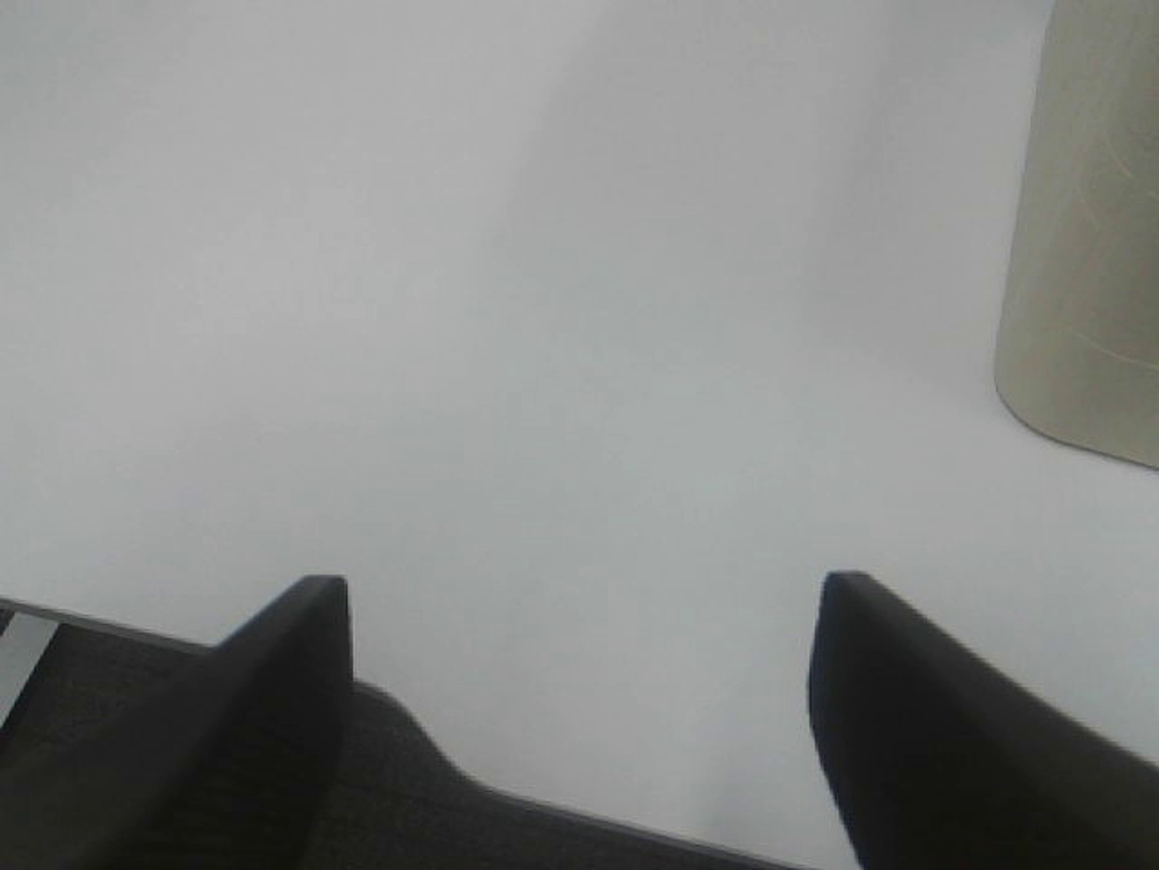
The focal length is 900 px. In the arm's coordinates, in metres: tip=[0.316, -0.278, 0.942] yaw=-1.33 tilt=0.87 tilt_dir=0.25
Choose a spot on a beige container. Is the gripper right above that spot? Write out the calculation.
Beige container: at (1087, 236)
Going straight down, the gripper lands at: (571, 801)
Offset right in the image: about 0.167 m
Offset up in the image: about 0.159 m
Image right, in the arm's axes = (cos(yaw), sin(yaw)) = (cos(-1.33), sin(-1.33)) = (0.238, -0.971)
Image up, in the arm's axes = (-sin(yaw), cos(yaw)) = (0.971, 0.238)
Move = offset right * image right + offset up * image up = 0.167 * (0.238, -0.971) + 0.159 * (0.971, 0.238) = (0.194, -0.124) m
Goal = tip + move = (0.316, -0.278) + (0.194, -0.124) = (0.510, -0.402) m
Length of the move = sqrt(0.194^2 + (-0.124)^2) = 0.230 m
Lined up (within 0.02 m)? 0.230 >= 0.02, so no
